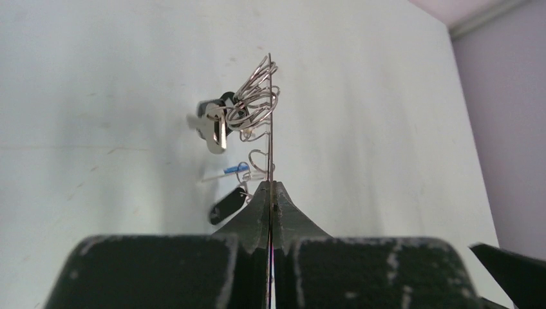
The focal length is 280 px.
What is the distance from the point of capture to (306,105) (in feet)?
1.22

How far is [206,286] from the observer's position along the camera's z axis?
1.23 inches

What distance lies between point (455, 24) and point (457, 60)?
9.2 centimetres

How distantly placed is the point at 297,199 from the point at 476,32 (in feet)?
2.38

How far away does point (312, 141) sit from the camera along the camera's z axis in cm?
36.2

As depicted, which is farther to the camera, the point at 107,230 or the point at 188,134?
the point at 188,134

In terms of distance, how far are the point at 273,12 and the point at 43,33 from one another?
0.26m

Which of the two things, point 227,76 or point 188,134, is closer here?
point 188,134

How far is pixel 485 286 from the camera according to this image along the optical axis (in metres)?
0.52

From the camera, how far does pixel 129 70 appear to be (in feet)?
0.84

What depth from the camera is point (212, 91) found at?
0.982ft

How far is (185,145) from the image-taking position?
269 mm

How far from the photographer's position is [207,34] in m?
0.31

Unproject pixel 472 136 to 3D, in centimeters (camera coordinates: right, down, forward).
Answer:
(46.6, -4.2, 64.8)

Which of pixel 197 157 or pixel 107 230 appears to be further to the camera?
pixel 197 157

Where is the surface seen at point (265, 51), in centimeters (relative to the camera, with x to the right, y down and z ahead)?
(-1.2, -13.1, 35.3)

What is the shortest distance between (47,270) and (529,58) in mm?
903
